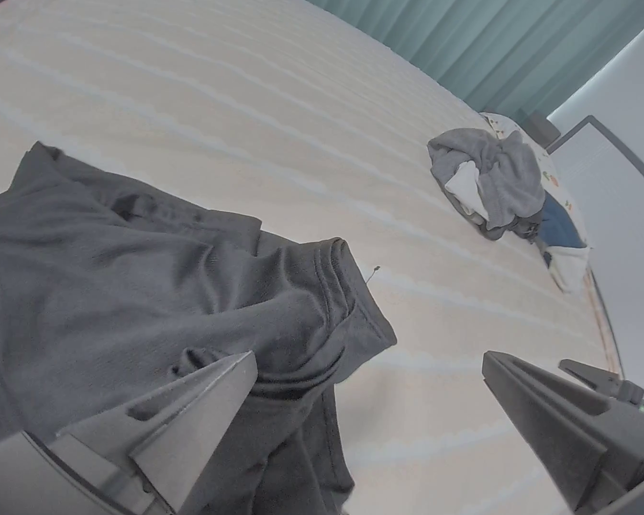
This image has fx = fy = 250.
In camera coordinates, the spot at (311, 119) has a depth of 0.310m.
Measured from the camera, the spot at (215, 89) is 0.262m away.
From where the picture was taken, the spot at (343, 436) is about 0.156m away.
Relative to the camera, the spot at (555, 142) is deeper than the spot at (582, 140) by 0.168m.
